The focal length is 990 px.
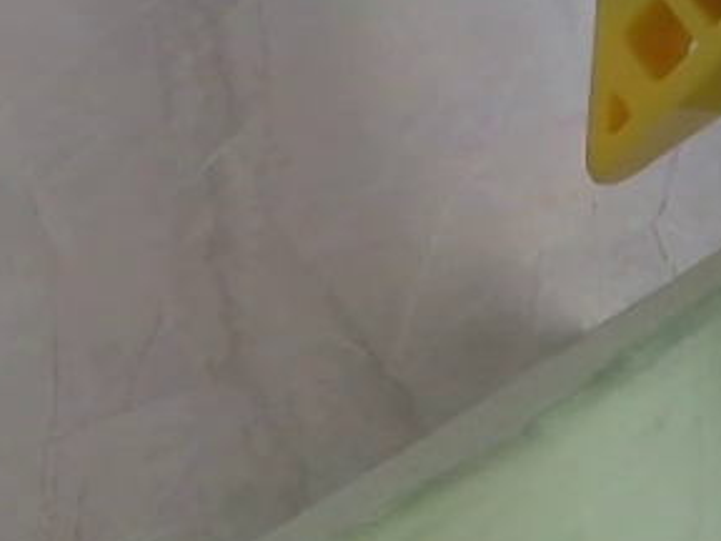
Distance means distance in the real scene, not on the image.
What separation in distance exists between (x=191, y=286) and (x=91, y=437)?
44 mm

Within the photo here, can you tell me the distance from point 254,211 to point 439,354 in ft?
0.188

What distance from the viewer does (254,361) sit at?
0.229 metres

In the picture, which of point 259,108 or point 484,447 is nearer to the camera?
point 484,447

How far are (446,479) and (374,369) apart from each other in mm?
128

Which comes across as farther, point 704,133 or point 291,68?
point 704,133

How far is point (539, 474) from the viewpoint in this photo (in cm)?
11.5

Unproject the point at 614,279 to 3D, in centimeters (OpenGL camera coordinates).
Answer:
(6.5, -0.3, -27.0)

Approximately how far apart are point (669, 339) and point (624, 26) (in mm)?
63

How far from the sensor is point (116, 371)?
8.55 inches

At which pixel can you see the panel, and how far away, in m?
(644, 467), 0.122 m

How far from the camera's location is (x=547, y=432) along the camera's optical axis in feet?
0.381

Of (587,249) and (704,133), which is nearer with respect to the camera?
(587,249)

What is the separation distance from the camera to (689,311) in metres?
0.128

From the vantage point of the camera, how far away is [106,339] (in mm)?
219

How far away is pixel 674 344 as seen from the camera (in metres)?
0.127

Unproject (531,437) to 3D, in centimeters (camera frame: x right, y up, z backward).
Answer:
(1.9, -1.9, -11.5)

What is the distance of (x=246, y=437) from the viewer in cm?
22.1
